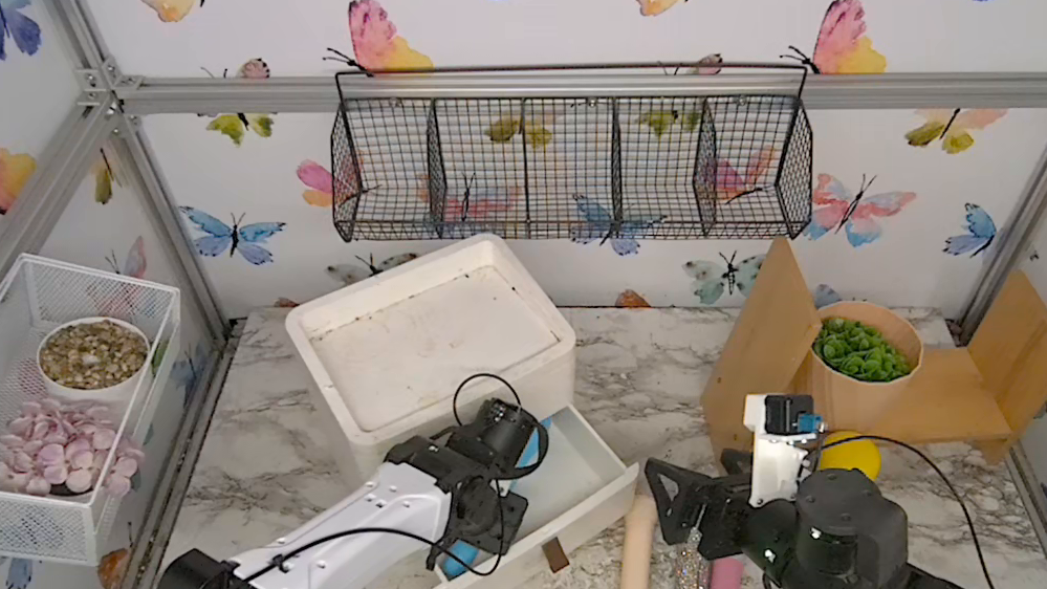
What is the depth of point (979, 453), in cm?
107.3
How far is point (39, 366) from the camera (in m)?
0.704
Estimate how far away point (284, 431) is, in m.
1.107
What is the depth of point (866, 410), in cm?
94.9
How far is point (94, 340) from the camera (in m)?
0.738
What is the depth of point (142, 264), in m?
1.067
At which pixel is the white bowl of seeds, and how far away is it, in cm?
(83, 356), 73.5 cm
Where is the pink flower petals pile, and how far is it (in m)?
(52, 446), 0.637 m
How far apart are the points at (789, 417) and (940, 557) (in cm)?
51.0
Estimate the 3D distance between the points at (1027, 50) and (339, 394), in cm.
89.5
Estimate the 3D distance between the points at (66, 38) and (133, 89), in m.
0.081
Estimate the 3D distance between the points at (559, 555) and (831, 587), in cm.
33.8
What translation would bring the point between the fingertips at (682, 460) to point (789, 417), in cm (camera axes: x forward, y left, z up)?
-12.0, -6.4, 4.2
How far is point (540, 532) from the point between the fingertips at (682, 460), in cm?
19.0
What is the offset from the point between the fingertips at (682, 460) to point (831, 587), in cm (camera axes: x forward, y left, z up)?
-15.6, -8.4, -8.2
